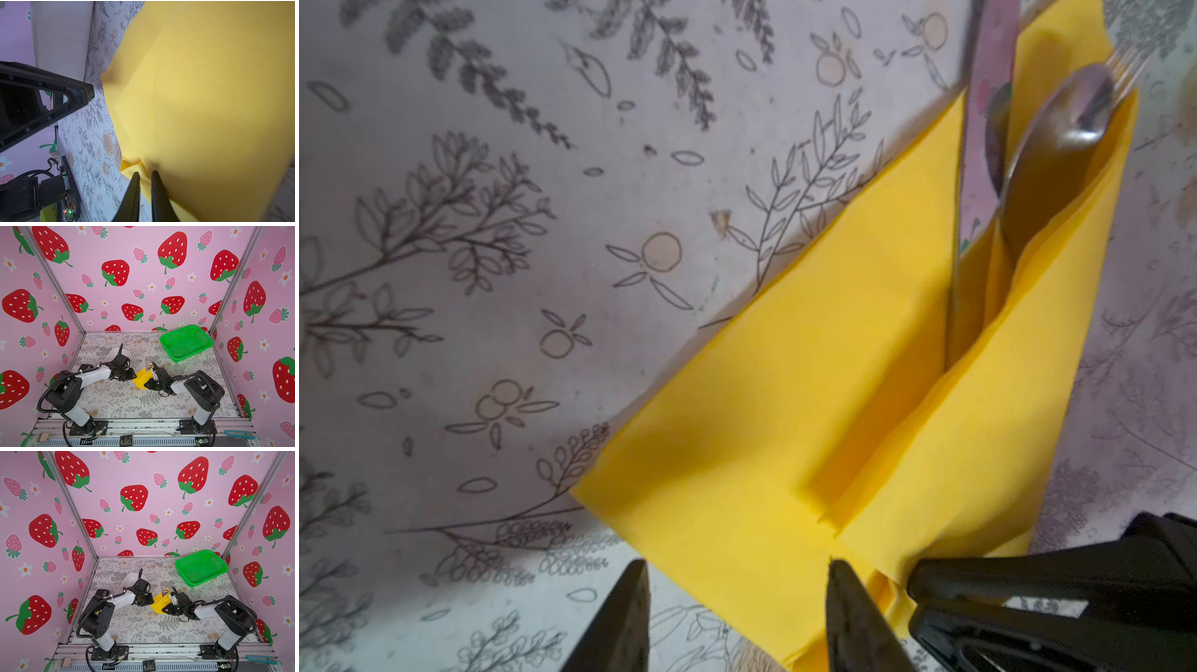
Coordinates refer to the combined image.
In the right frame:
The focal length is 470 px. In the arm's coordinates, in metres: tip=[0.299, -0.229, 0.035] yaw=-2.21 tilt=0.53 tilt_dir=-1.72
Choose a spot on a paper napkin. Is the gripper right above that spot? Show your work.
Paper napkin: pixel (779, 429)
Where the gripper would land: (691, 518)
Offset right in the image ≈ 0.025 m
Offset up in the image ≈ 0.017 m
Image right, in the arm's axes = (cos(yaw), sin(yaw)) = (cos(-2.21), sin(-2.21)) = (-0.597, -0.803)
Image up, in the arm's axes = (-sin(yaw), cos(yaw)) = (0.803, -0.597)
Move = offset right × image right + offset up × image up = 0.025 × (-0.597, -0.803) + 0.017 × (0.803, -0.597) = (-0.001, -0.030) m
Goal = tip + move = (0.299, -0.229) + (-0.001, -0.030) = (0.298, -0.259) m
Length of the move = √((-0.001)² + (-0.030)²) = 0.030 m
Lined up (within 0.02 m)? 0.030 ≥ 0.02, so no
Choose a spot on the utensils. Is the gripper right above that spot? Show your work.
Utensils: pixel (1060, 134)
Where the gripper would land: (691, 518)
Offset right in the image ≈ 0.109 m
Offset up in the image ≈ 0.088 m
Image right, in the arm's axes = (cos(yaw), sin(yaw)) = (cos(-2.21), sin(-2.21)) = (-0.597, -0.803)
Image up, in the arm's axes = (-sin(yaw), cos(yaw)) = (0.803, -0.597)
Move = offset right × image right + offset up × image up = 0.109 × (-0.597, -0.803) + 0.088 × (0.803, -0.597) = (0.006, -0.140) m
Goal = tip + move = (0.299, -0.229) + (0.006, -0.140) = (0.305, -0.369) m
Length of the move = √(0.006² + (-0.140)²) = 0.140 m
Lined up (within 0.02 m)? 0.140 ≥ 0.02, so no
